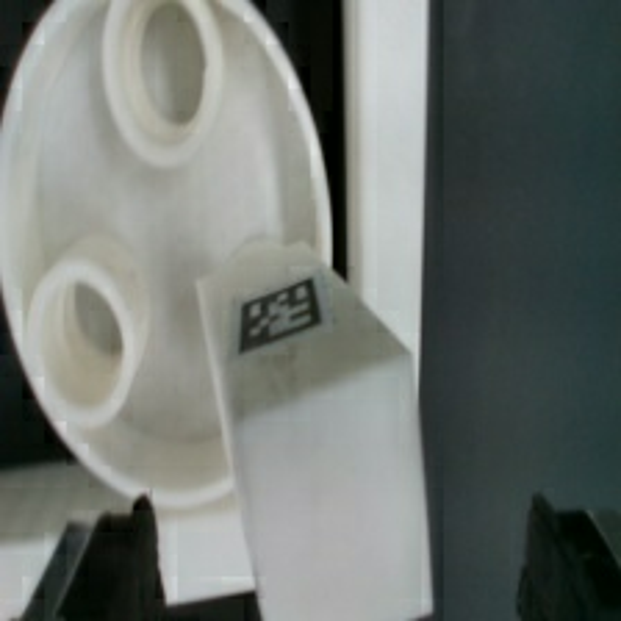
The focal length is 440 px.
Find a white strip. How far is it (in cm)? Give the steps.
Position in the image: (389, 167)
Edges: (347, 184), (422, 184)
Size in the image = 422 - 347 = 75 px
Physical size ≈ 2.3 cm
Distance = focal length * physical size / size in the image = 440 * 2.3 / 75 = 13.5 cm
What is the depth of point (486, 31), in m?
0.158
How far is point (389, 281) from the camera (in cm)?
14.1
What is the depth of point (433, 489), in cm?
19.4
